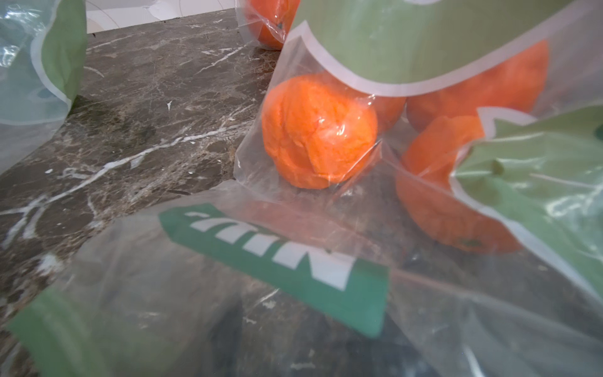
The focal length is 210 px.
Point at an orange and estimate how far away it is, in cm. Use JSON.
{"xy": [319, 126], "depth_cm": 11.0}
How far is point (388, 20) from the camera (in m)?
0.09
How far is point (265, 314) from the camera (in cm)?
10.1
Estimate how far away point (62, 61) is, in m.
0.16
